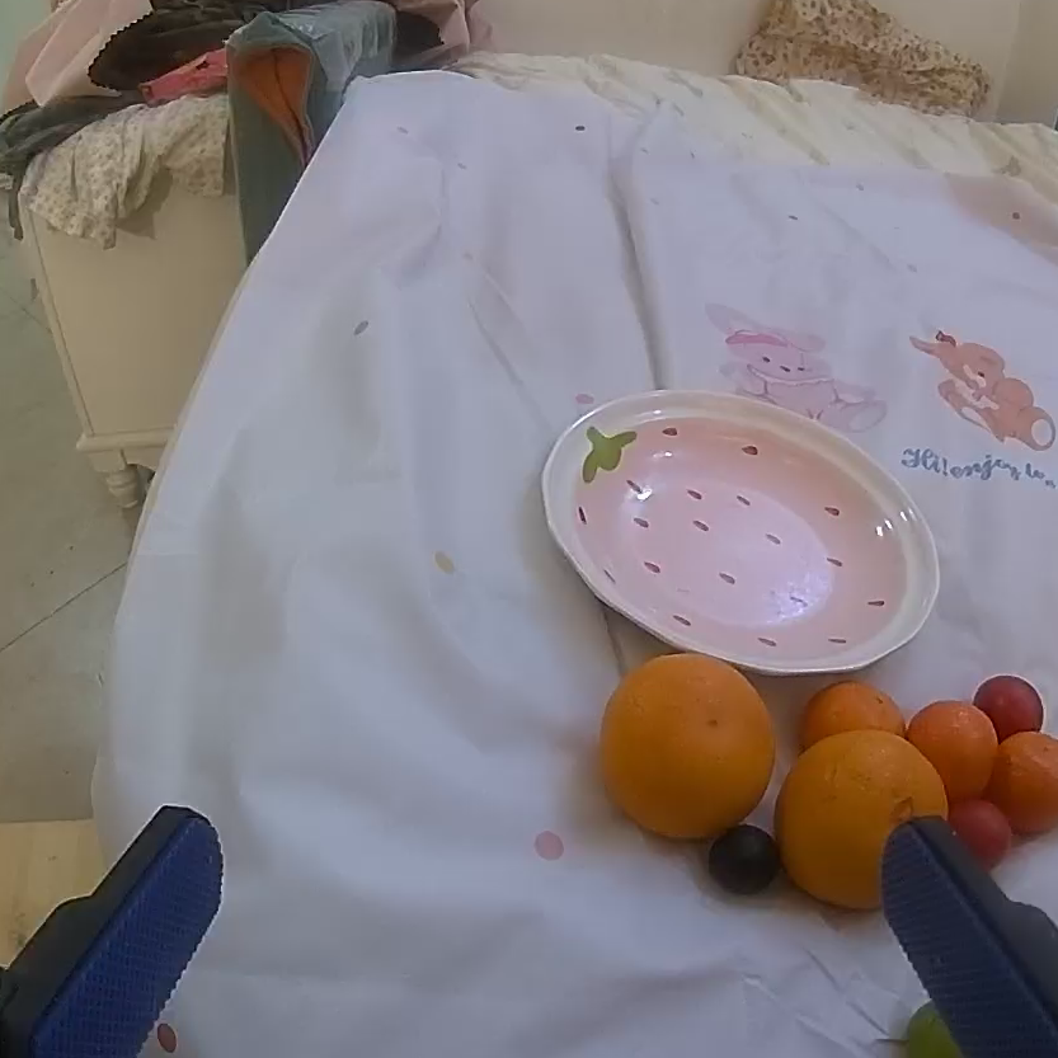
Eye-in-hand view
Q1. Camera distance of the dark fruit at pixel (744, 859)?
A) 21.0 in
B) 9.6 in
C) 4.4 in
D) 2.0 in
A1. B) 9.6 in

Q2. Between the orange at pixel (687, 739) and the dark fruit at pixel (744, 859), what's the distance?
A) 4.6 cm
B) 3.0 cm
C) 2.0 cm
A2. A) 4.6 cm

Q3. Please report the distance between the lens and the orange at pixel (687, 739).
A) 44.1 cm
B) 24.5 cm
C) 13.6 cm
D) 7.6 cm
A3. B) 24.5 cm

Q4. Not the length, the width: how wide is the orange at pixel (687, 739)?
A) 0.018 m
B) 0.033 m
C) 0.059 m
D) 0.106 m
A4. C) 0.059 m

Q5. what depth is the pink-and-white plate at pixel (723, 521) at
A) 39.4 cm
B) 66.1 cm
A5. A) 39.4 cm

